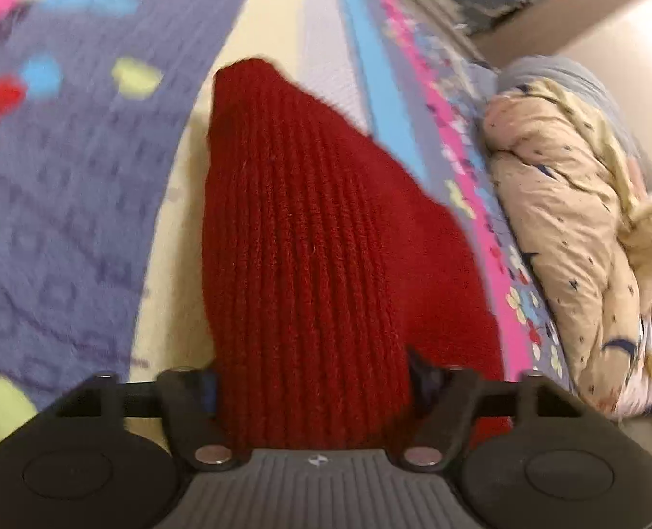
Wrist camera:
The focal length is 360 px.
Does the spot at 503,71 lie farther from the camera than the spot at 181,276? Yes or no?
yes
The spot at 453,113 is it farther from camera than the spot at 359,67? Yes or no?
yes
The spot at 32,108 or the spot at 15,252, which one's closer?
the spot at 15,252
